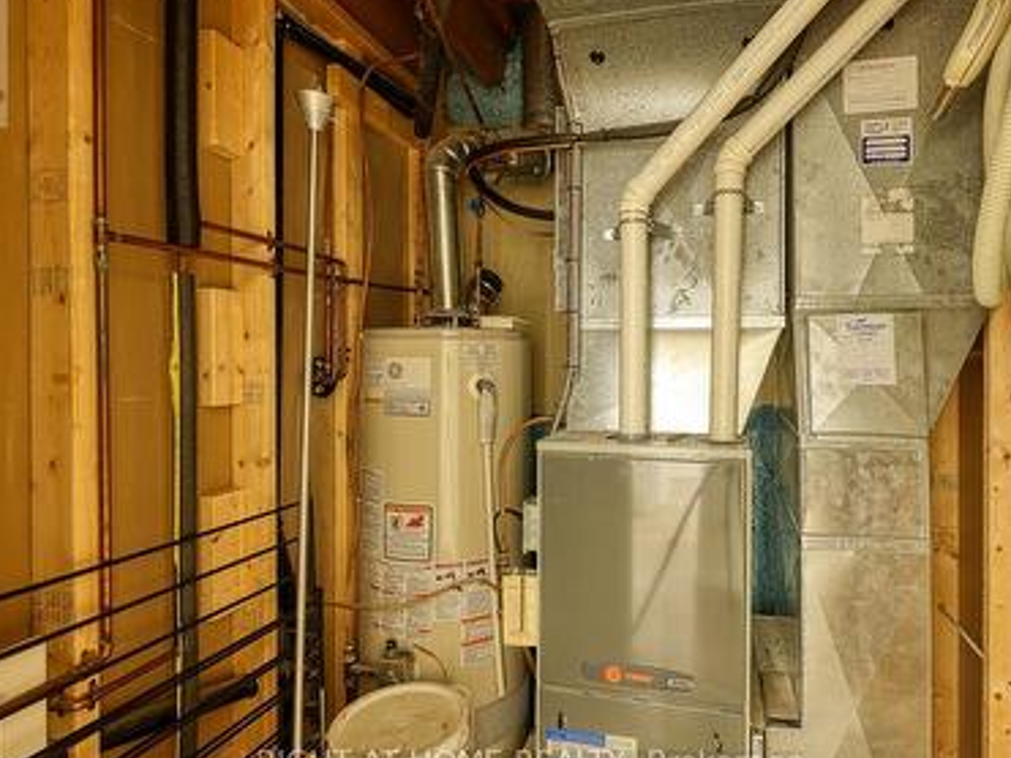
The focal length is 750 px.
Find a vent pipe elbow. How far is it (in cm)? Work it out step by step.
Pixel: (445, 224)
Opposite edges: (445, 320), (448, 137)
Span in the image = √((448 - 445)² + (320 - 137)²) = 183 px
Real span ≈ 58.2 cm
Distance from the camera = focal length × real span / span in the image = 750 × 58.2 / 183 = 238.5 cm
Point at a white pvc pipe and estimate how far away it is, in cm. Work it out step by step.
Pixel: (491, 519)
Opposite edges: (486, 380), (500, 696)
Span in the image = √((500 - 486)² + (696 - 380)²) = 316 px
Real span ≈ 91.0 cm
Distance from the camera = focal length × real span / span in the image = 750 × 91.0 / 316 = 216.0 cm
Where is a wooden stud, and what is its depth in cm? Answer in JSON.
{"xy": [254, 325], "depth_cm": 196.5}
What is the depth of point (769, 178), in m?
1.870
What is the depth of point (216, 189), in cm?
194.2
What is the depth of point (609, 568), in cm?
178.3
